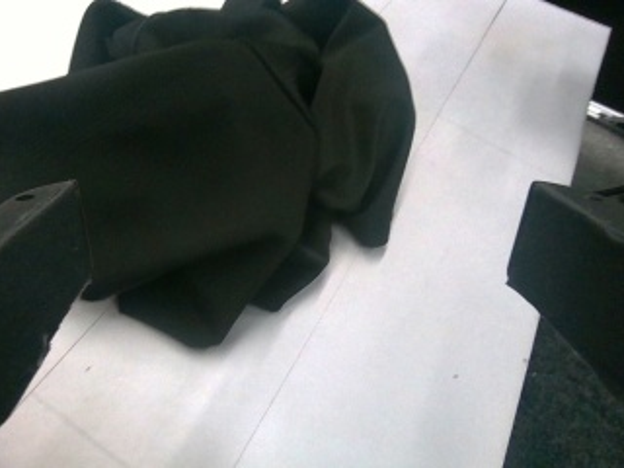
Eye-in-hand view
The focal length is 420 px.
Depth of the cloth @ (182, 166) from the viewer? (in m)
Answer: 0.187 metres
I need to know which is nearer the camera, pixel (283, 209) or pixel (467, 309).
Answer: Pixel (283, 209)
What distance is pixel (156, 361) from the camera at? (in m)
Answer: 0.195 metres
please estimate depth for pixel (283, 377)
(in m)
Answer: 0.205 metres
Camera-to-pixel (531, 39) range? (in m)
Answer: 0.422 metres
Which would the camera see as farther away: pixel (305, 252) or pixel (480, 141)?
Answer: Pixel (480, 141)
